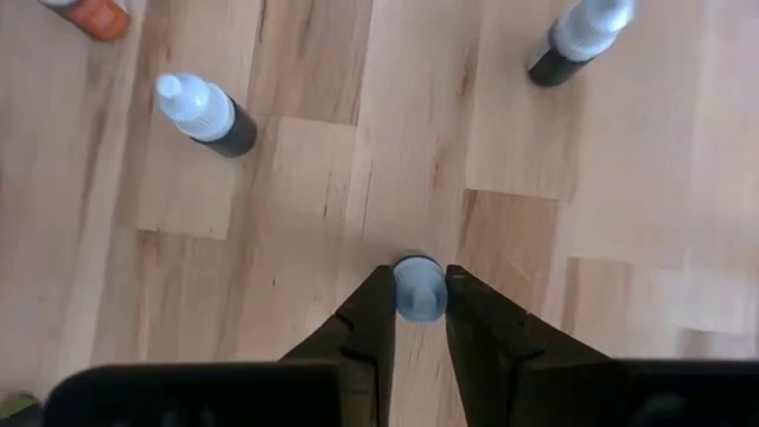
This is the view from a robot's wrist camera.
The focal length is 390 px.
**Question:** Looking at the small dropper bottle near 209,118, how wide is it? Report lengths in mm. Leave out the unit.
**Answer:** 17

